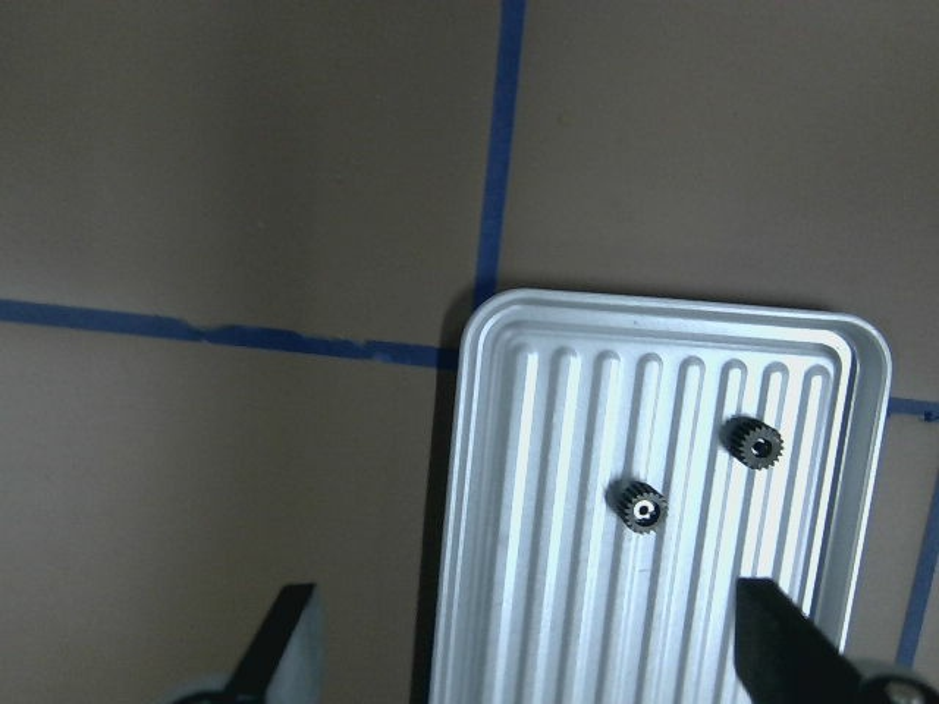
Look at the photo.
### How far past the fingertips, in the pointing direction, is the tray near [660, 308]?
approx. 15.8 cm

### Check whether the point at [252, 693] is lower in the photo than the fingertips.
yes

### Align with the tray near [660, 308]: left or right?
right

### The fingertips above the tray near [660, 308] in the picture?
no

